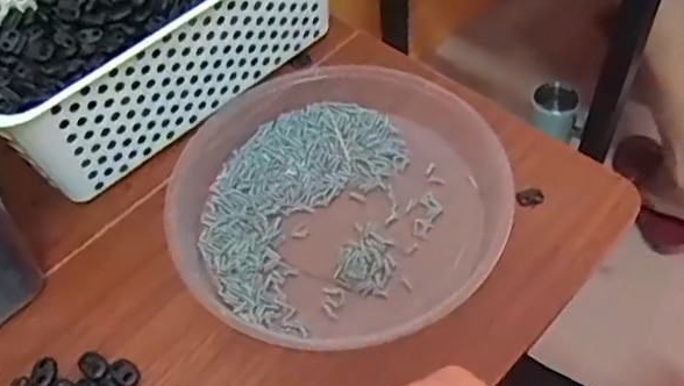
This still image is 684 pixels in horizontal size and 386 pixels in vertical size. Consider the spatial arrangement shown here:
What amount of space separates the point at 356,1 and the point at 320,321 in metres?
0.693

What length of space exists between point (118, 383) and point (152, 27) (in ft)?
0.942

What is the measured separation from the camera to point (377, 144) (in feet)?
1.769

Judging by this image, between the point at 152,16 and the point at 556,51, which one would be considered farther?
the point at 556,51

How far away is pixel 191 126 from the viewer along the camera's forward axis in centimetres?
56.1

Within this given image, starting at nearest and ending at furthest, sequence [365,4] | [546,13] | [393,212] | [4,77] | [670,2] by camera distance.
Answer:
[393,212]
[4,77]
[670,2]
[365,4]
[546,13]

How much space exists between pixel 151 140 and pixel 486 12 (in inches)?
37.01

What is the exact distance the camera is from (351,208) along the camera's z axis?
1.671 feet

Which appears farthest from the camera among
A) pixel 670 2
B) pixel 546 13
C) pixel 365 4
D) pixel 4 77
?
pixel 546 13

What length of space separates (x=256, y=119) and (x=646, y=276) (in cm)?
76.7

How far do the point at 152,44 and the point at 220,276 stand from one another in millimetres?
167

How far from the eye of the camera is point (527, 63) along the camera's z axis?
1390 millimetres

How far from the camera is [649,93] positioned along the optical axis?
0.980 metres

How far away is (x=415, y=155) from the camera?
0.535 metres

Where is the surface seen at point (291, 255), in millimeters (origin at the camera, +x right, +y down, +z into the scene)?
(-36, 44, 489)

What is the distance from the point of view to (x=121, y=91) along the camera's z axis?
488 mm

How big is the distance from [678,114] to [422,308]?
2.210ft

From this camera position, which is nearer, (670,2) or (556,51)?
(670,2)

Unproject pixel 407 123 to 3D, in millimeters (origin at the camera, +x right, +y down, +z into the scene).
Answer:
(52, -54, 547)

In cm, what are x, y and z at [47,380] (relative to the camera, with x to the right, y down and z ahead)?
(-18.9, 12.1, 44.4)

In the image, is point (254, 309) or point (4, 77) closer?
point (254, 309)

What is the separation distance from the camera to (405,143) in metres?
0.539

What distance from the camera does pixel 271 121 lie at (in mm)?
558
